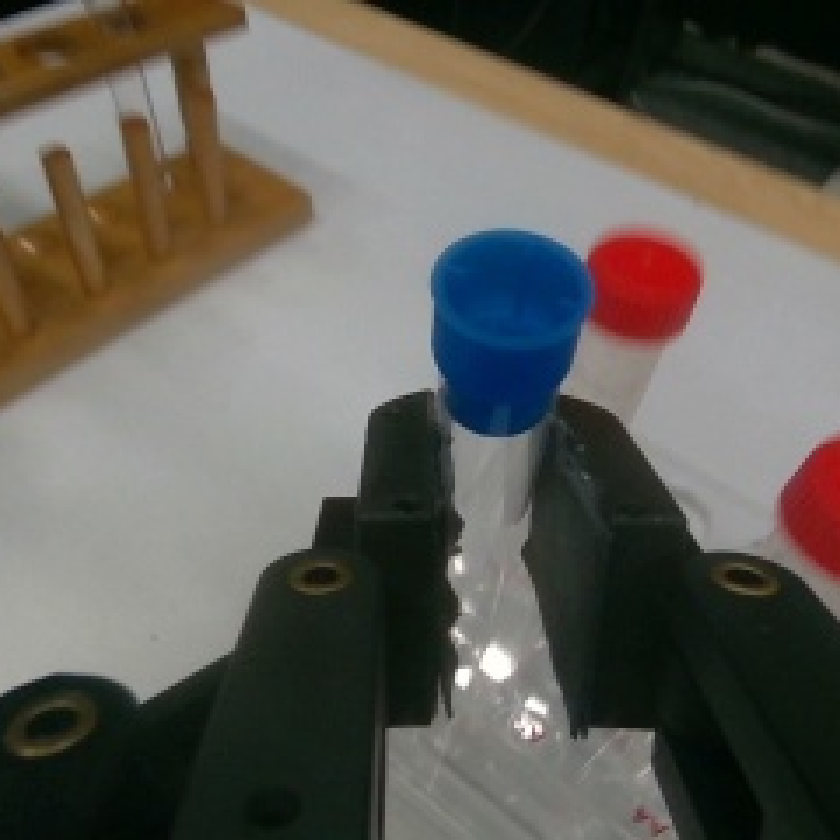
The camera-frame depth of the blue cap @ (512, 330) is 6 centimeters.
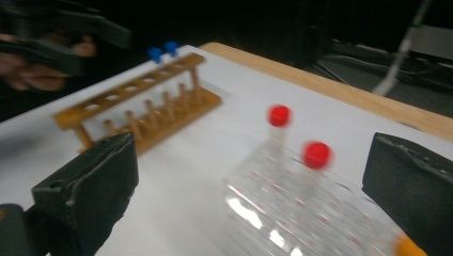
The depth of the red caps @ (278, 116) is 21 centimeters.
